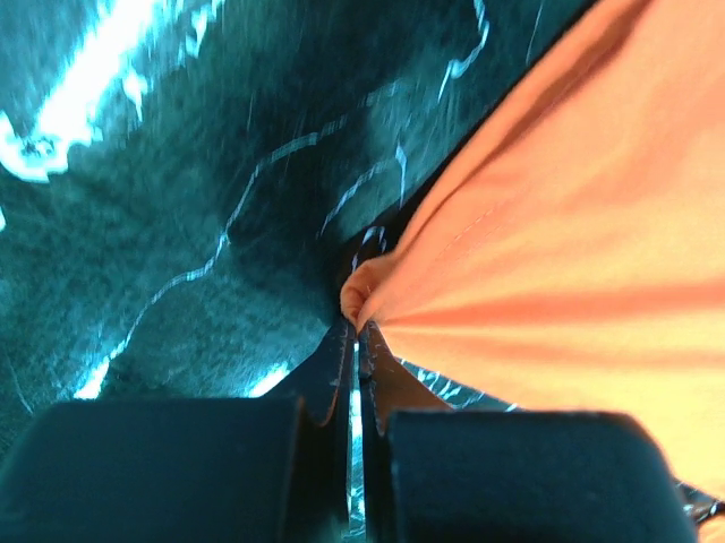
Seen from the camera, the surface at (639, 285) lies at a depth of 16 centimeters.
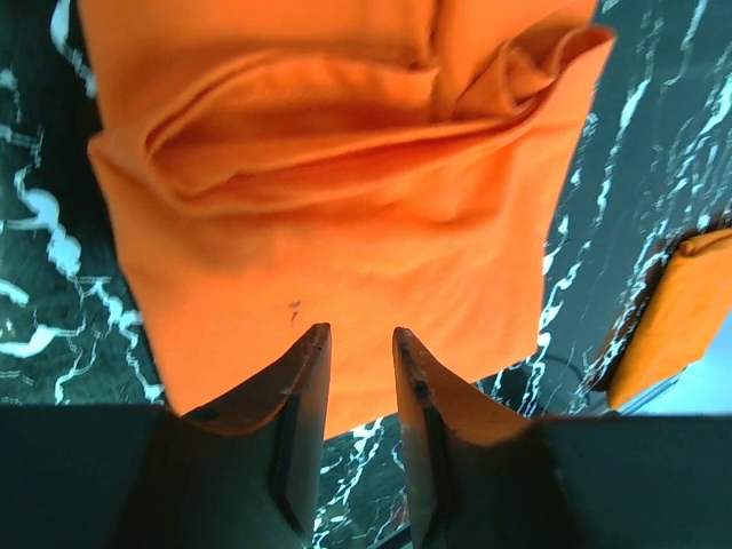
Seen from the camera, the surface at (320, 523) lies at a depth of 32 centimeters.
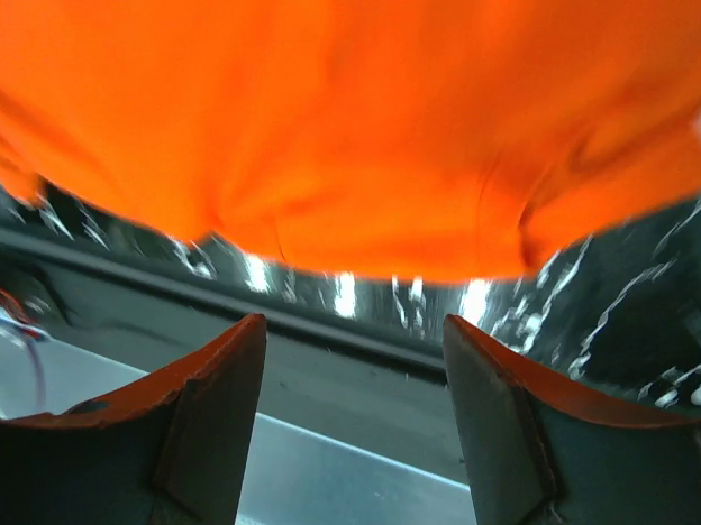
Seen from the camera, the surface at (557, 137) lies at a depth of 17 centimeters.
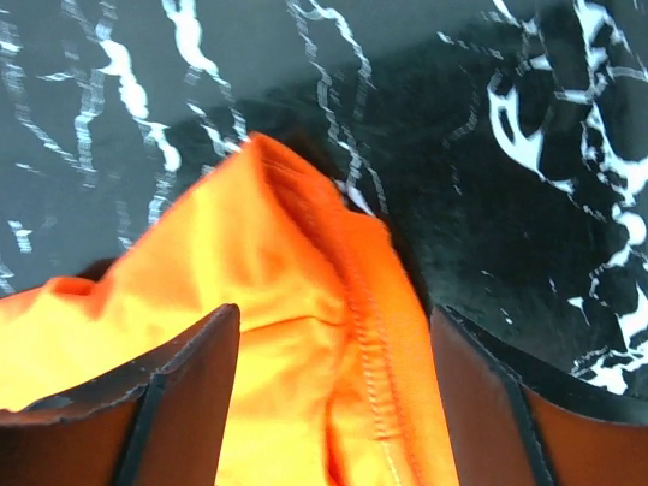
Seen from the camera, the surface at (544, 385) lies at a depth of 8 centimeters.
